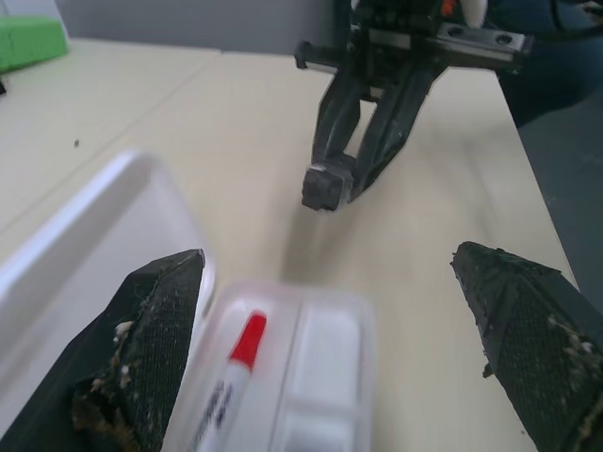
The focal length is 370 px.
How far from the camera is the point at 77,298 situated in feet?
0.422

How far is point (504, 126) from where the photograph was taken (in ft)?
1.230

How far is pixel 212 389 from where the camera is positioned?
0.175m

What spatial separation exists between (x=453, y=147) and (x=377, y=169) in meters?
0.229

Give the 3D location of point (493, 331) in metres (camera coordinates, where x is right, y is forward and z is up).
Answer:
(0.043, 0.082, -0.023)

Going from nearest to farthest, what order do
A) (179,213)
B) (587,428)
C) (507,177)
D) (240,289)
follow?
(587,428) → (179,213) → (240,289) → (507,177)

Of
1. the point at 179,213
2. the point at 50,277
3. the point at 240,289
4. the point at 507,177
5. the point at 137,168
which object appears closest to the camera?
the point at 50,277

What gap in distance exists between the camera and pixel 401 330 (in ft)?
0.670

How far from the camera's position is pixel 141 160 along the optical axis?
15.6cm

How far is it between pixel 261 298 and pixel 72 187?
0.208m

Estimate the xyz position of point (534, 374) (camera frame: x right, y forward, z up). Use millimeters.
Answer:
(44, 69, -28)

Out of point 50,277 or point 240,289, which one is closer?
point 50,277

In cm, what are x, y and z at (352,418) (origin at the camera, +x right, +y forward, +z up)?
(2.3, 16.8, -8.7)

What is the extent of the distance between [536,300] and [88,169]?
14.14 inches

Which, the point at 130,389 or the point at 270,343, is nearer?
the point at 130,389

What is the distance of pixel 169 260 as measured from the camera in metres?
0.090

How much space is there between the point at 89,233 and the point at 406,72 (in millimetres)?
146

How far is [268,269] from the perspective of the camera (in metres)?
0.237

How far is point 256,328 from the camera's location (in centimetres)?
19.7

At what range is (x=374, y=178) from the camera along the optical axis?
151 mm

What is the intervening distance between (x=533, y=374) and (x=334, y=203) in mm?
90

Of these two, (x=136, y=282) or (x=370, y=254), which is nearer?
(x=136, y=282)

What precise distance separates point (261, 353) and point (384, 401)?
0.214 ft
